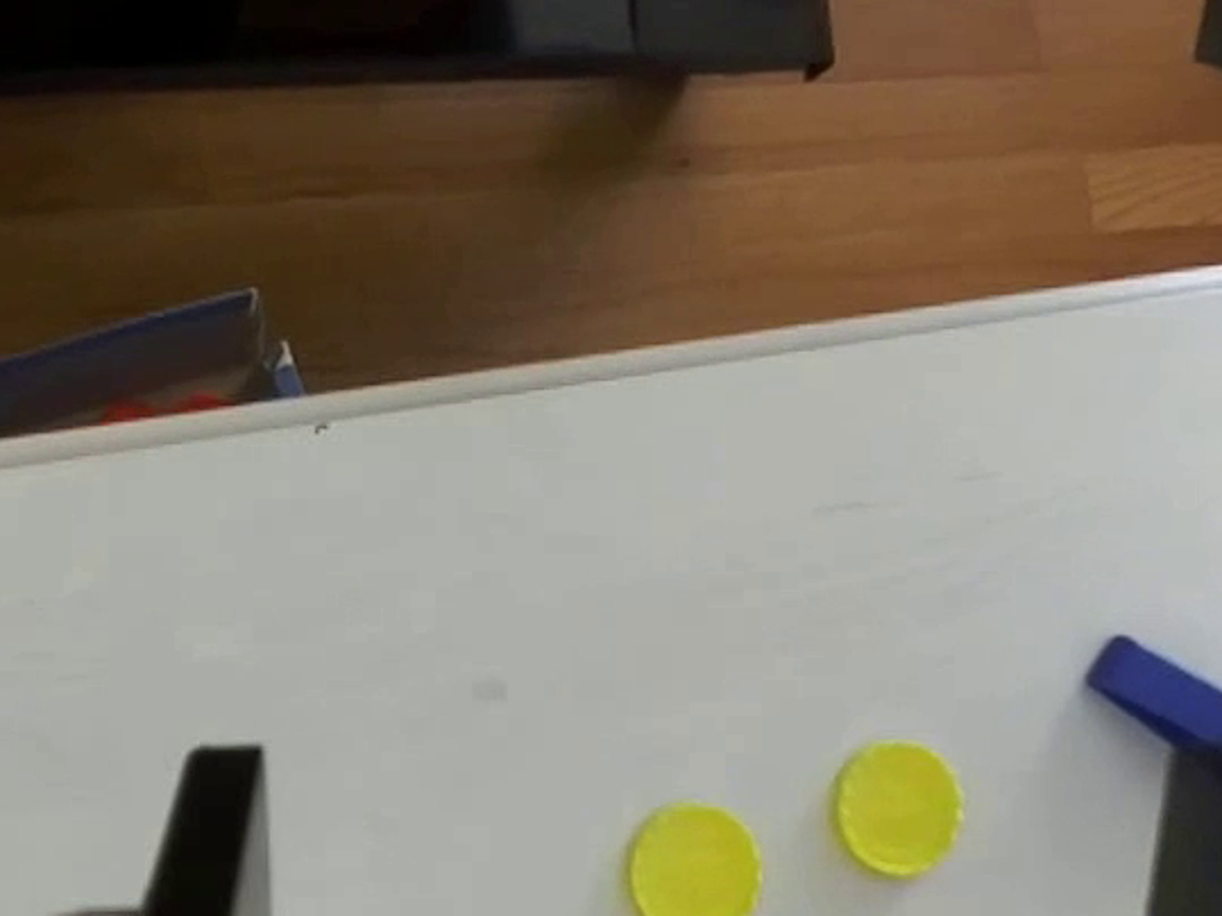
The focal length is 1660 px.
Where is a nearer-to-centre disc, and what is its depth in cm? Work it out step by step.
Pixel: (694, 871)
Opposite edges: (624, 875), (760, 875)
Size in the image = 760 - 624 = 136 px
True size ≈ 3.3 cm
Distance = focal length * true size / size in the image = 1660 * 3.3 / 136 = 40.3 cm
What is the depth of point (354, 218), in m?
1.043
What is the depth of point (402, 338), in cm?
104.6
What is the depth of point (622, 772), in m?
0.383
